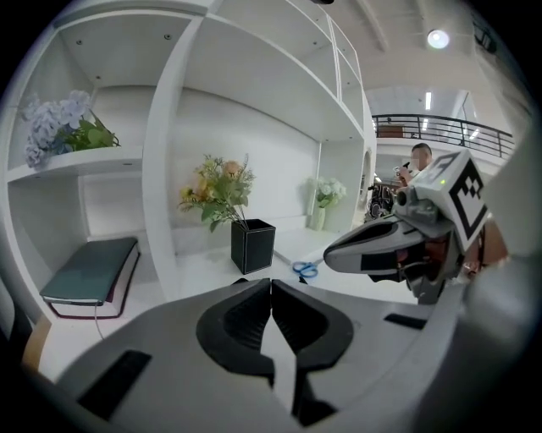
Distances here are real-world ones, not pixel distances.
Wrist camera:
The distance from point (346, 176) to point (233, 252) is 60.4 cm.
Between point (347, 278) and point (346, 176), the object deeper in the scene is point (346, 176).
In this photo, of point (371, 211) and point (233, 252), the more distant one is point (371, 211).
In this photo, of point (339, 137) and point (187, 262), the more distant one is point (339, 137).
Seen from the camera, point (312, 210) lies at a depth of 70.0 cm.
